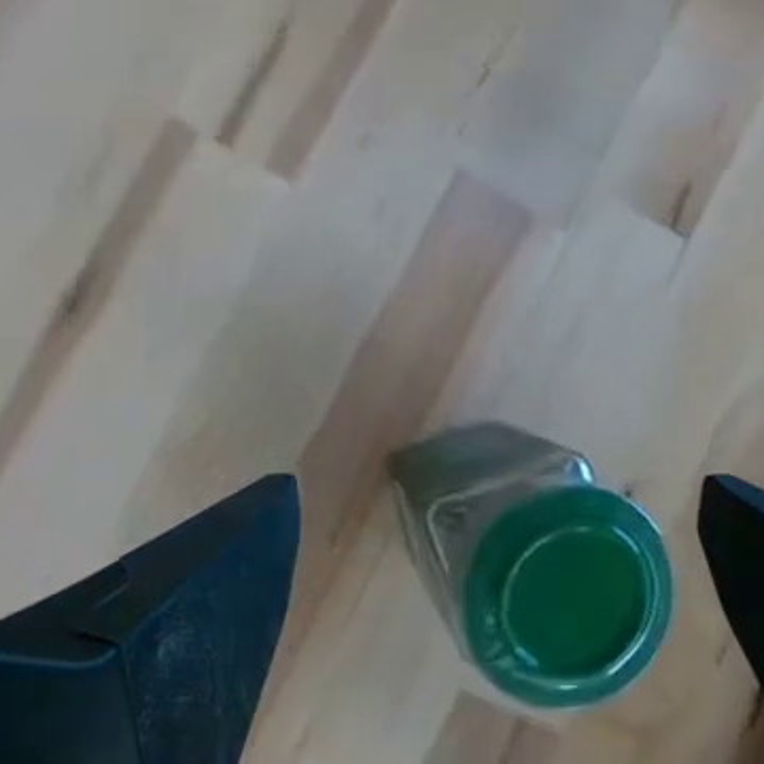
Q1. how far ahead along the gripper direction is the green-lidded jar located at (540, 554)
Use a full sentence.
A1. The forward distance from the fingertips along the gripper's axis to the green-lidded jar located at (540, 554) is 16 millimetres.

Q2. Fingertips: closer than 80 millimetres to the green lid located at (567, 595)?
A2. yes

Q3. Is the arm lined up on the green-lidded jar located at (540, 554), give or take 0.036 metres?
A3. yes

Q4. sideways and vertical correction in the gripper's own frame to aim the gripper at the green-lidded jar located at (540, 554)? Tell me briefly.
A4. Shift 9 millimetres to the right and 21 millimetres down.

